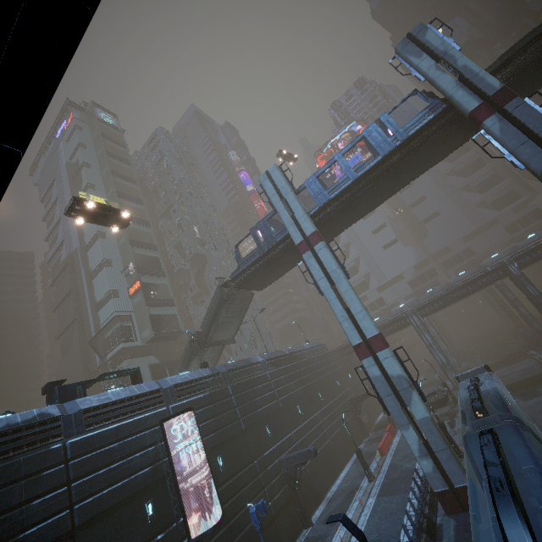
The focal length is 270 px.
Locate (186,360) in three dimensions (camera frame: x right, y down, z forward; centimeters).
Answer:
(-951, 1008, 3058)

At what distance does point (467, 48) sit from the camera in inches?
2233

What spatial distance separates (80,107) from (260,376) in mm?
74888

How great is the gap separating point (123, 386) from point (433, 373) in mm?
58536

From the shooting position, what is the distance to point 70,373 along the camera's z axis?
153ft

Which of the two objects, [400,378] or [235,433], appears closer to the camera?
[400,378]

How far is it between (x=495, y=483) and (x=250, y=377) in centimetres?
2183

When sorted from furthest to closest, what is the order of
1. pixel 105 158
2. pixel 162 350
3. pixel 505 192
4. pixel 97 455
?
pixel 505 192
pixel 105 158
pixel 162 350
pixel 97 455

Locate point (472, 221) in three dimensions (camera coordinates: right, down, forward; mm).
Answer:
(52964, -12991, 71062)

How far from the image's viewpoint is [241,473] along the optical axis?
64.8 ft

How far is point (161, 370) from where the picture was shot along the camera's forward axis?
41469 mm

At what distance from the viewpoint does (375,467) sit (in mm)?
25984

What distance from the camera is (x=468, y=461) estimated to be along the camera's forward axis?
19453mm

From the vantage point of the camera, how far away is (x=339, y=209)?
2259 cm

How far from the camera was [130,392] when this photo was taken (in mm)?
17891

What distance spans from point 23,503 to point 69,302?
46897mm

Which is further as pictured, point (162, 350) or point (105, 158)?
point (105, 158)

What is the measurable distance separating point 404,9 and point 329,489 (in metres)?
102

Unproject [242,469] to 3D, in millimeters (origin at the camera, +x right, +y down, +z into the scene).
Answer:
(-2146, 15023, 20500)

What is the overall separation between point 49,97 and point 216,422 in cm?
2271

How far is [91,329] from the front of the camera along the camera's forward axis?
44.3 meters

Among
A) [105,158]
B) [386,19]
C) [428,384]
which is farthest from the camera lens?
[386,19]

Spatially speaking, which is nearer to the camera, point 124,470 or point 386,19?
point 124,470
